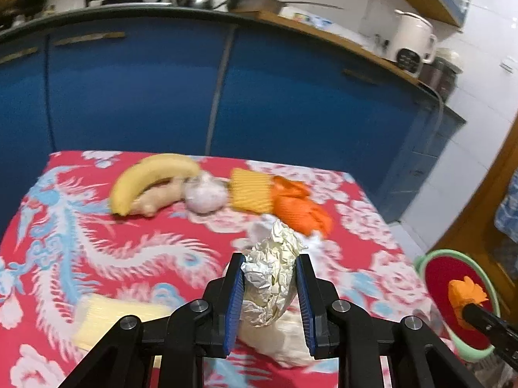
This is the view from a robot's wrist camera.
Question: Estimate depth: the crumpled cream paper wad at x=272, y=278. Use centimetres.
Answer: The depth is 11.2 centimetres.

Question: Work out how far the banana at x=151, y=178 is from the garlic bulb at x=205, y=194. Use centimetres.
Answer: Approximately 8.3 centimetres.

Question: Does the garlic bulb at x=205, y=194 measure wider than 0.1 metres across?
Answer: No.

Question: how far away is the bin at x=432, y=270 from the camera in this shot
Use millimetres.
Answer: It's about 402 millimetres away.

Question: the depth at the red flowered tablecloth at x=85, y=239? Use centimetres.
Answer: Approximately 19.9 centimetres.

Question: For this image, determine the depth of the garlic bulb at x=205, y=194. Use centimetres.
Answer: Estimated at 26.8 centimetres.

